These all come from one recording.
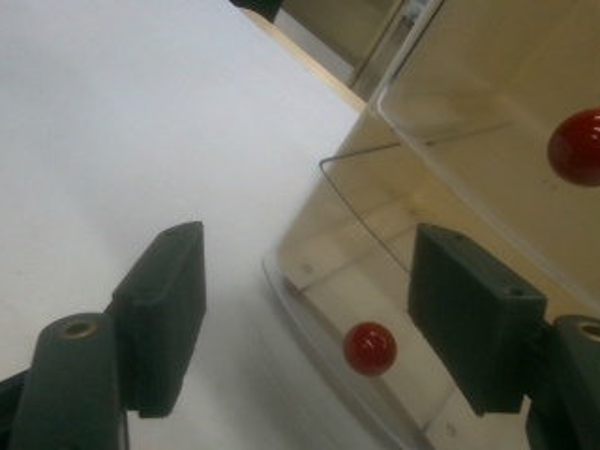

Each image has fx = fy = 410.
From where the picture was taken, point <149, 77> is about 30.0 centimetres away.
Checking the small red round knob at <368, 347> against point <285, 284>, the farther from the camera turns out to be point <285, 284>.
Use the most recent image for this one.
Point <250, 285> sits 20.6 centimetres from the camera.
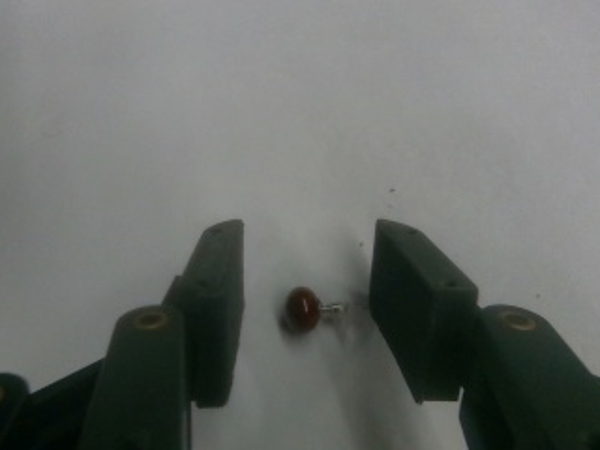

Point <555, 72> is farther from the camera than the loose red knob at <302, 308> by 5.7 centimetres.
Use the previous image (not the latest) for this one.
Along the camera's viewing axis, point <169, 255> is 8.0 centimetres out.
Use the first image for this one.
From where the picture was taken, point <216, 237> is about 21.8 centimetres away.
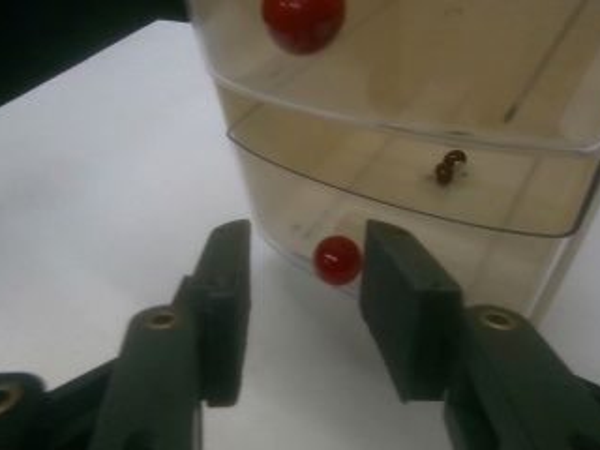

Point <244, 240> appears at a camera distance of 9.3 centimetres.
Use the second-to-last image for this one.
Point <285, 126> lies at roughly 14.0 centimetres from the camera.
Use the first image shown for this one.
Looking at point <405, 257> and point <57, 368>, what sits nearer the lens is point <57, 368>.
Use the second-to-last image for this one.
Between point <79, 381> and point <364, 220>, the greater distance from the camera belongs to point <364, 220>.
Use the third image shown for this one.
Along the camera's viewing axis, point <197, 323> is 6.9 centimetres out.
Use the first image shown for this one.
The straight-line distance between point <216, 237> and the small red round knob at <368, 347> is 11.3 centimetres.
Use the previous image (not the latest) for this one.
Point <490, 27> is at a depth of 17.0 centimetres.
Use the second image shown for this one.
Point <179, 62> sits 15.3 centimetres from the camera.
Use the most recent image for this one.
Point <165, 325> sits 6.7 centimetres from the camera.
